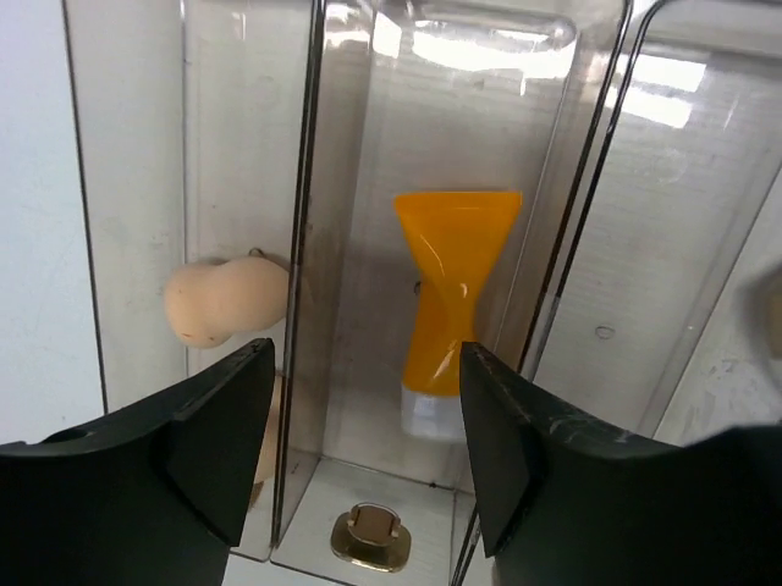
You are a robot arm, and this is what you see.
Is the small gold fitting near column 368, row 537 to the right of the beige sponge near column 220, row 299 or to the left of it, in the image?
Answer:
right
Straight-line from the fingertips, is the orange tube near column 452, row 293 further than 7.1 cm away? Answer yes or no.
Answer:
no
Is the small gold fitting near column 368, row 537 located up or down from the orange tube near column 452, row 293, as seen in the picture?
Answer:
down
